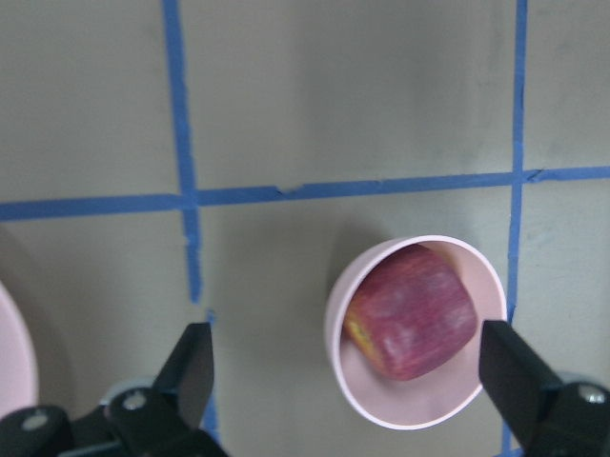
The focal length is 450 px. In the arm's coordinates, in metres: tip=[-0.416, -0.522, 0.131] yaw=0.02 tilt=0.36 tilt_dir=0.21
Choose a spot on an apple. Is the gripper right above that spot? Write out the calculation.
Apple: pixel (410, 321)
Where the gripper would land: (262, 261)
Error right in the picture ~ 0.067 m
Error up in the picture ~ -0.026 m
Picture right, in the arm's axes = (cos(yaw), sin(yaw)) = (cos(0.02), sin(0.02)) = (1.000, 0.020)
Picture up, in the arm's axes = (-sin(yaw), cos(yaw)) = (-0.020, 1.000)
Move = error right * picture right + error up * picture up = 0.067 * (1.000, 0.020) + (-0.026) * (-0.020, 1.000) = (0.068, -0.025) m
Goal = tip + move = (-0.416, -0.522) + (0.068, -0.025) = (-0.348, -0.547) m
Distance to move = sqrt(0.068**2 + (-0.025)**2) = 0.072 m
Lined up (within 0.02 m)? 0.072 >= 0.02, so no
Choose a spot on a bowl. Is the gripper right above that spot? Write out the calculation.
Bowl: pixel (422, 402)
Where the gripper would land: (262, 261)
Error right in the picture ~ 0.094 m
Error up in the picture ~ -0.094 m
Picture right, in the arm's axes = (cos(yaw), sin(yaw)) = (cos(0.02), sin(0.02)) = (1.000, 0.020)
Picture up, in the arm's axes = (-sin(yaw), cos(yaw)) = (-0.020, 1.000)
Move = error right * picture right + error up * picture up = 0.094 * (1.000, 0.020) + (-0.094) * (-0.020, 1.000) = (0.096, -0.092) m
Goal = tip + move = (-0.416, -0.522) + (0.096, -0.092) = (-0.320, -0.614) m
Distance to move = sqrt(0.096**2 + (-0.092)**2) = 0.133 m
Lined up (within 0.02 m)? 0.133 >= 0.02, so no
